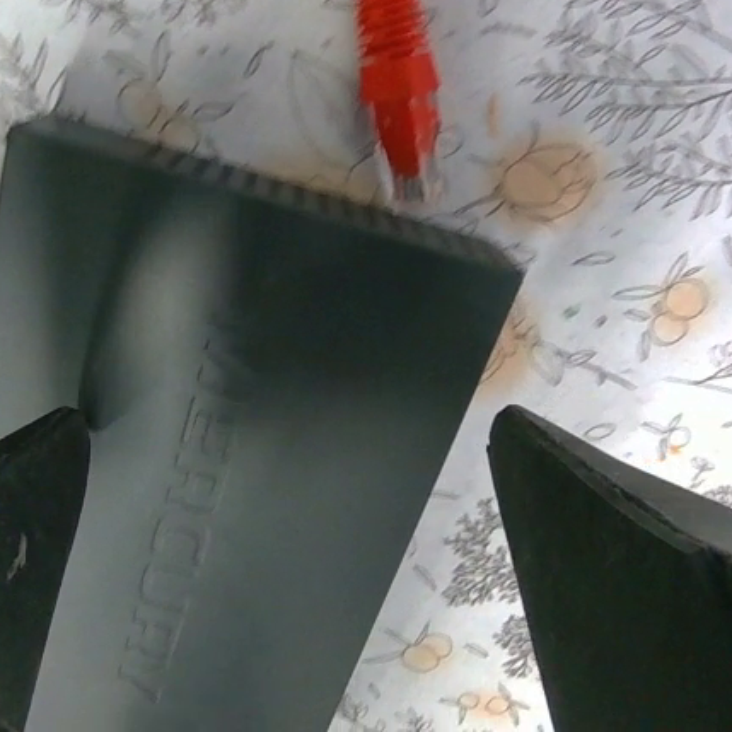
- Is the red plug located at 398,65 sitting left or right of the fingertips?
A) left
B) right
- B)
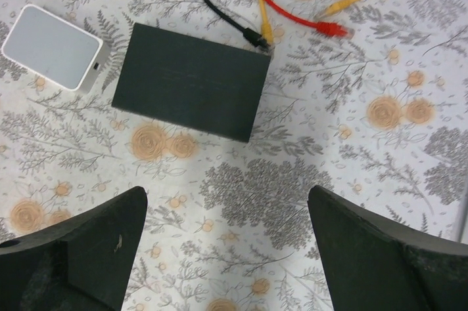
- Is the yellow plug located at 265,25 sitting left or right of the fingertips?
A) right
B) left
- A)
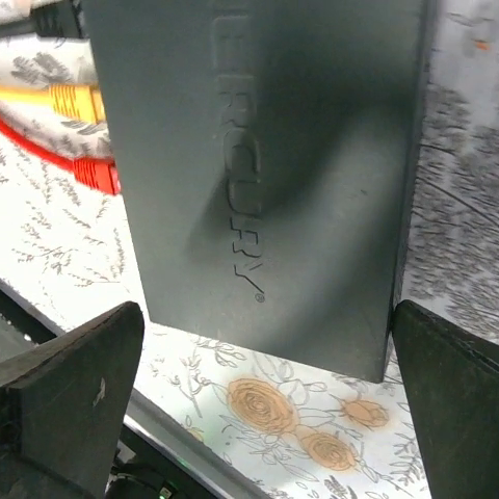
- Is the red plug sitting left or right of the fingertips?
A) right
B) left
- B)
